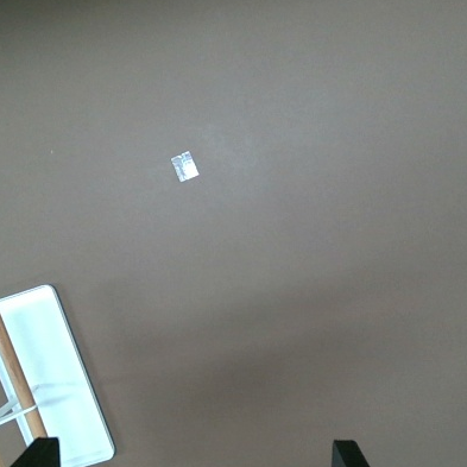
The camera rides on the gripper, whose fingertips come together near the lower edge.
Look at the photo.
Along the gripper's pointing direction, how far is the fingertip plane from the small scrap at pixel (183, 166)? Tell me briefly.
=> About 406 mm, forward only.
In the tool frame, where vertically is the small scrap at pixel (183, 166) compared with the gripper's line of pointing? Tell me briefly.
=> Approximately 157 mm up.
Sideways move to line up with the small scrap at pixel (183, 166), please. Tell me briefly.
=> Probably 43 mm left.
